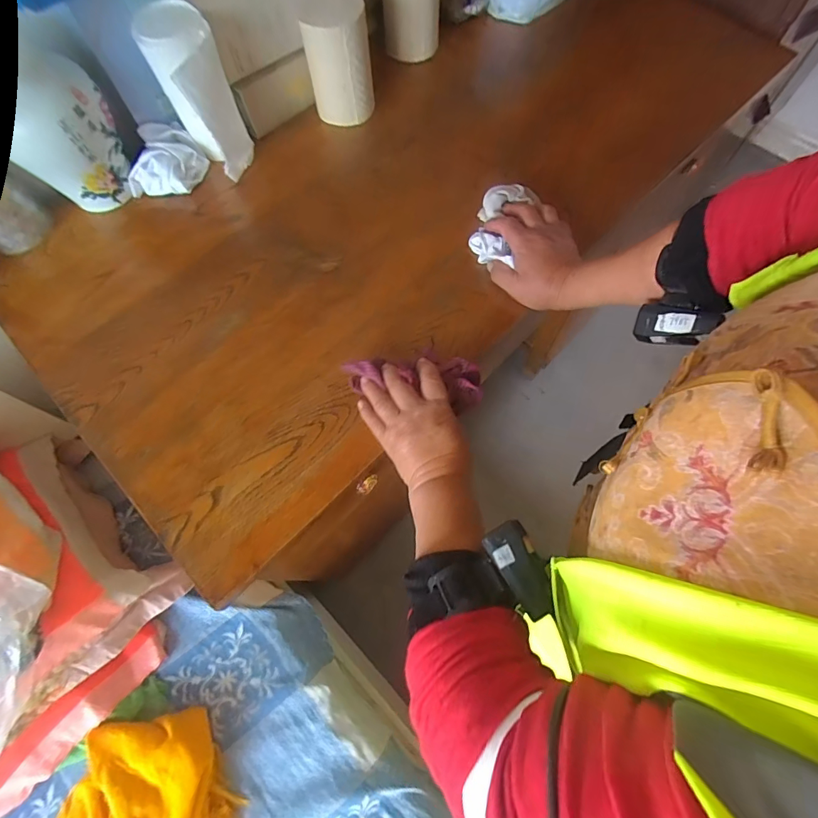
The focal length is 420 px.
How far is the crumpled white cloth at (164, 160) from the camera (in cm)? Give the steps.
Opposite edges: (132, 167), (210, 166)
Actual size ≈ 10.9 cm
Size in pixels = sqrt((210 - 132)^2 + (167 - 166)^2) = 78 px
Distance = focal length * actual size / size in pixels = 420 * 10.9 / 78 = 58.7 cm
